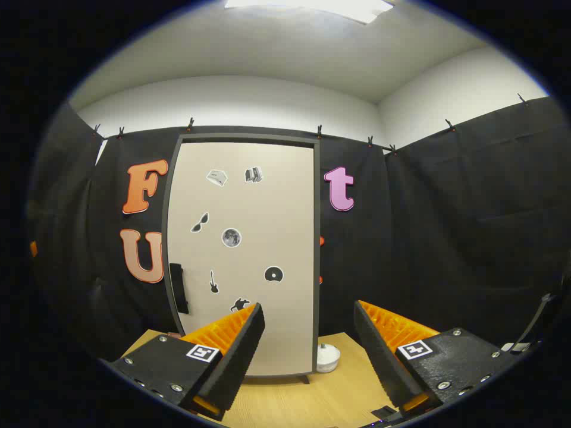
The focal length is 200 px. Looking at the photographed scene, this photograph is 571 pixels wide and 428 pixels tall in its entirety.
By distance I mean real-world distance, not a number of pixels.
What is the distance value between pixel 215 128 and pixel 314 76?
1.056 m

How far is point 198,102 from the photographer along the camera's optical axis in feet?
3.403

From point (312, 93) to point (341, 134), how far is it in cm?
52.9

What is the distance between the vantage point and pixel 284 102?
1228 millimetres

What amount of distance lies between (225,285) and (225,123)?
1.148 metres

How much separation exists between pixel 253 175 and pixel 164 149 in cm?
97.7

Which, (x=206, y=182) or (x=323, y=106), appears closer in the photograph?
(x=206, y=182)

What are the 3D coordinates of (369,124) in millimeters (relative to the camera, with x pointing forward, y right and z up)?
(1489, 763, 975)

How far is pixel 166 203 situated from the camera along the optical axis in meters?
0.322

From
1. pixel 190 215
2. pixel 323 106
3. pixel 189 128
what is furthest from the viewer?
pixel 323 106

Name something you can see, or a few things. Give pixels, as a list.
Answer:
- pale door [245, 249]
- light wooden table [305, 404]

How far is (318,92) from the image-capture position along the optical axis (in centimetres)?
135.5

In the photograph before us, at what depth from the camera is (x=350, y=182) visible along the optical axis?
107.8 cm

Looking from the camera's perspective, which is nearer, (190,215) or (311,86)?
(190,215)

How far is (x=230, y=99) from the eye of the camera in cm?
110.4

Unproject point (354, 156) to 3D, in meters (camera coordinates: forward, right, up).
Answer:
(1.128, 0.443, 0.435)

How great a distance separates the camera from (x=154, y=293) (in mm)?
810

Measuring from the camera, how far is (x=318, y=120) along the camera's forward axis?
1.294m
